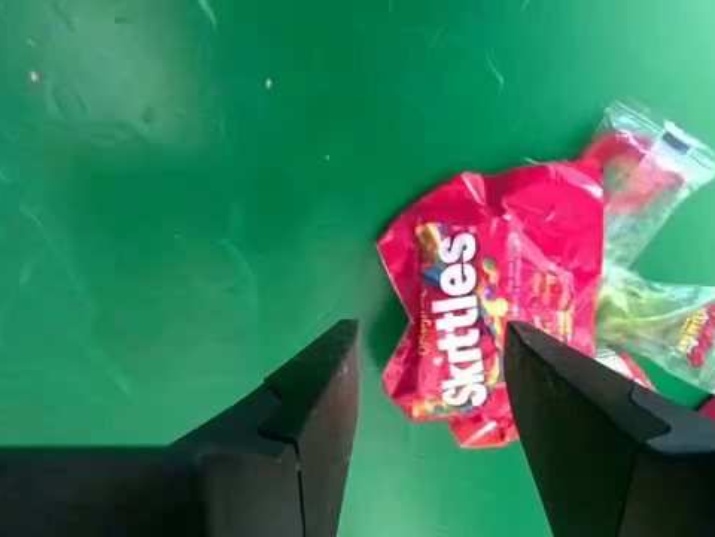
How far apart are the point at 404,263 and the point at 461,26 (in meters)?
0.069

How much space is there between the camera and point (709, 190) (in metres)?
0.167

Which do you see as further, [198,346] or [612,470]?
[198,346]

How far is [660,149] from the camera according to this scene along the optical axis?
143 millimetres

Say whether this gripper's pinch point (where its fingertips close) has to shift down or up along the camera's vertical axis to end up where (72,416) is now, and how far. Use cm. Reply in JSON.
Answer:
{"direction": "down", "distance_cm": 2.7}

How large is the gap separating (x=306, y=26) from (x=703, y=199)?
152 millimetres

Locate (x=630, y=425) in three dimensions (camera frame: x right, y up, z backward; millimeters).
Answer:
(36, -20, -60)

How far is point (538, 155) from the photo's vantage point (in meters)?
0.151

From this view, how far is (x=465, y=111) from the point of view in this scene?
0.142 metres

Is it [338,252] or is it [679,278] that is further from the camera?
[679,278]

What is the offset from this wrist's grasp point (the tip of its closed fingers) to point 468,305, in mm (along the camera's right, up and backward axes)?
(13, 7, -32)

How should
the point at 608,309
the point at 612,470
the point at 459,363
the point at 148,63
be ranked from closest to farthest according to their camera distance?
the point at 612,470
the point at 148,63
the point at 459,363
the point at 608,309

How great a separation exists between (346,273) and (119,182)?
0.220ft

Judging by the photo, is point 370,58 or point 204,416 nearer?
point 370,58

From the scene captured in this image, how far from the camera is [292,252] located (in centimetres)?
14.8

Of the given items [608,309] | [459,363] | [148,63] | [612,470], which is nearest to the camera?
[612,470]

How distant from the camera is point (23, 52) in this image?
11.9 centimetres

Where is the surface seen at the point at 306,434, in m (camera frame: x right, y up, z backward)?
(-0.007, -0.021, -0.064)

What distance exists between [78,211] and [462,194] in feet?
0.343

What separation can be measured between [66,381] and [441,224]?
119 millimetres

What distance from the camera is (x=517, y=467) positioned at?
197 mm

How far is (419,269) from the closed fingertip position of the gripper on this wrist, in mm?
39

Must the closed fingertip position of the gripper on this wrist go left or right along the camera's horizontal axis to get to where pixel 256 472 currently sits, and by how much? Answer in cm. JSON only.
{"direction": "left", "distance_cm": 3.0}

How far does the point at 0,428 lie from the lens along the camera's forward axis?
0.151 metres

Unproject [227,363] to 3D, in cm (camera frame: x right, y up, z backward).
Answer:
(-4.0, -3.0, -15.6)

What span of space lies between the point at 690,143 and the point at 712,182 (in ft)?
0.109

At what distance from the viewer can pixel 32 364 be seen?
0.478 feet
